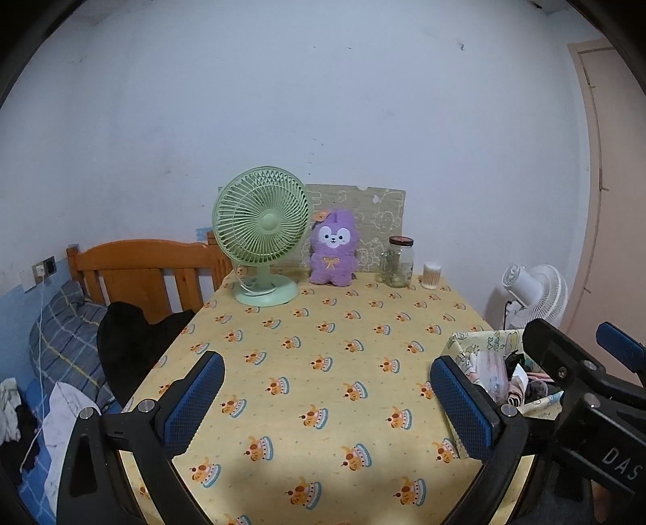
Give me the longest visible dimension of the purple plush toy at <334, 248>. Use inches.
About 8.9 inches.
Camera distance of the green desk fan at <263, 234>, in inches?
I'd estimate 19.1 inches.
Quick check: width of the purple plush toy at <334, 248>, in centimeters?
It's about 12.8 centimeters across.
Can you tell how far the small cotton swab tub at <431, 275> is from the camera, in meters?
I'd estimate 0.697 meters.
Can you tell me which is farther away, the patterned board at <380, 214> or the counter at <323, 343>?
The more distant is the patterned board.
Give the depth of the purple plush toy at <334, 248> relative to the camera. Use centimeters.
Maybe 68.7 centimeters.
